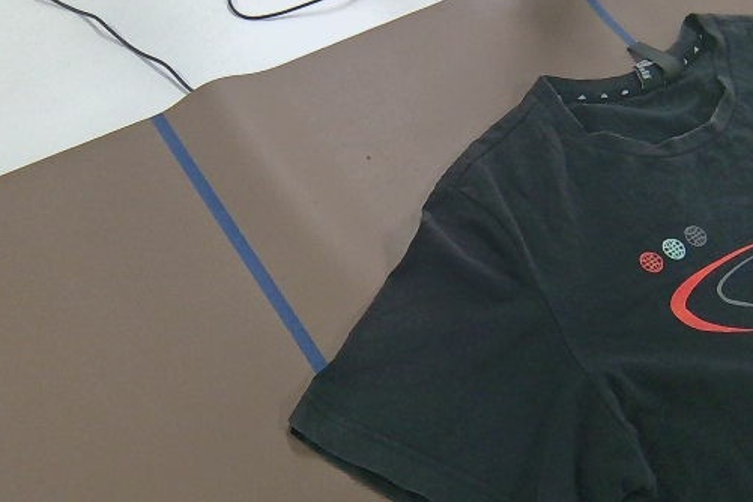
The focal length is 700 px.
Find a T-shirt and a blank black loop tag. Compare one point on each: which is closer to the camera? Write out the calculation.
T-shirt: pixel (610, 344), depth ≈ 47.8 cm
Blank black loop tag: pixel (641, 51), depth ≈ 61.9 cm
Comparison: 47.8 < 61.9
Answer: T-shirt
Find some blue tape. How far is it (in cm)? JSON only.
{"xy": [166, 131], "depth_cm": 53.2}
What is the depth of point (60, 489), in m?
0.406
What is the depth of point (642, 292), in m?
0.502
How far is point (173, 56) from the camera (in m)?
0.711
